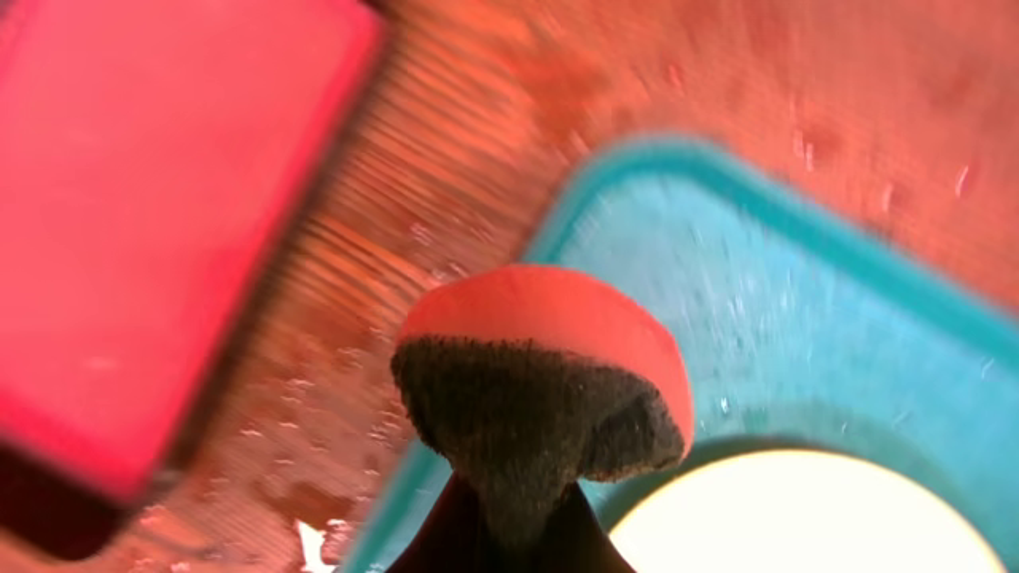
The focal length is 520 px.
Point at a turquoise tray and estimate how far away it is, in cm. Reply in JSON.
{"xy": [854, 360], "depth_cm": 22.7}
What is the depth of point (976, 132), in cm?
22.5
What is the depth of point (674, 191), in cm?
23.1
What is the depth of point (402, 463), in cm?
23.7
